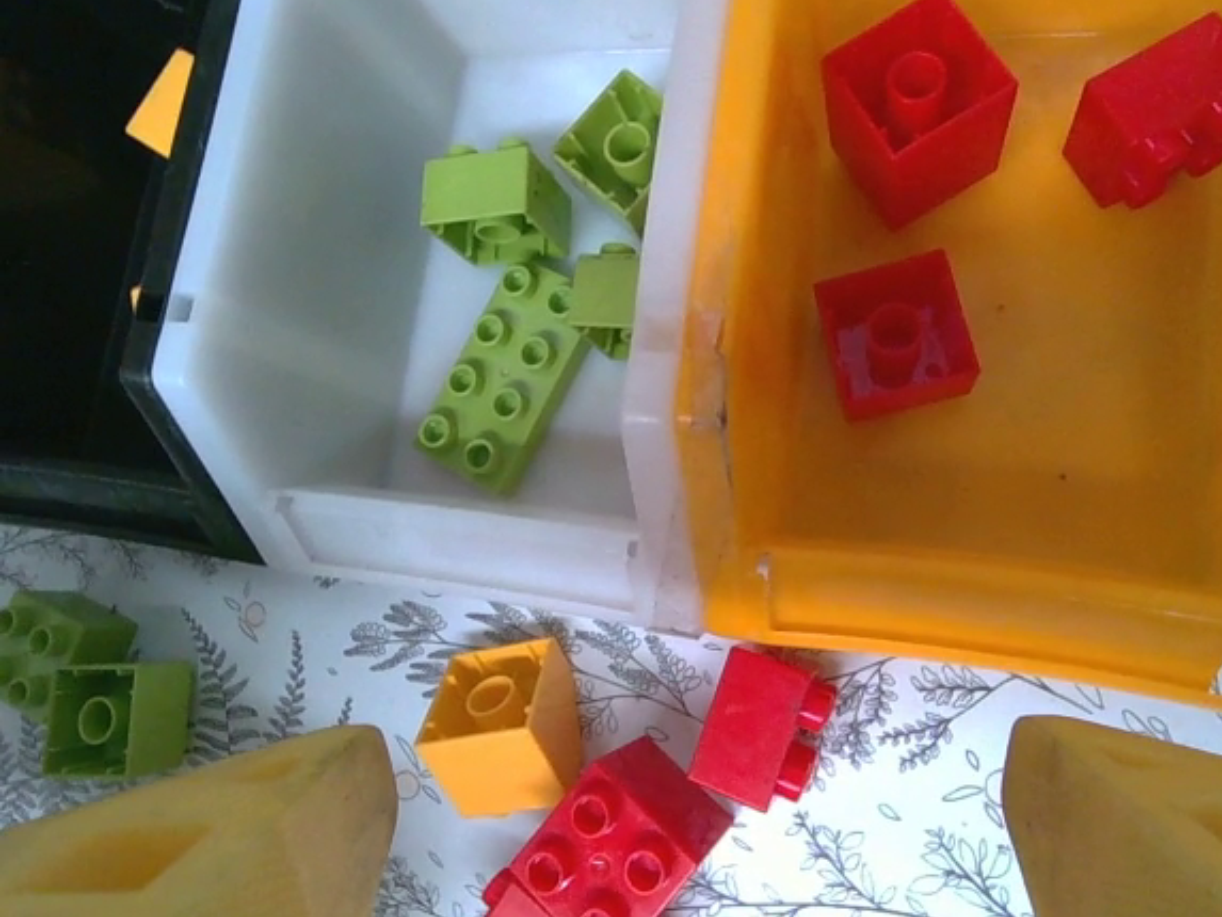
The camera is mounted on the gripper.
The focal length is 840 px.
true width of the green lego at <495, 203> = 4.2 centimetres
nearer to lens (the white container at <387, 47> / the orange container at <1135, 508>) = The orange container
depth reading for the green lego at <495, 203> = 22.1 centimetres
